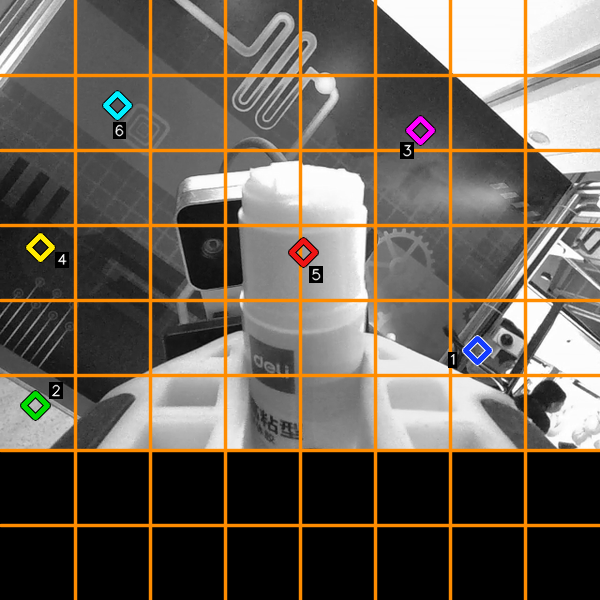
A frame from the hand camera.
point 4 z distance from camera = 26.5 inches
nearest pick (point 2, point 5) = Point 5
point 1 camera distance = 29.5 inches
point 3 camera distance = 28.6 inches
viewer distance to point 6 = 26.2 inches
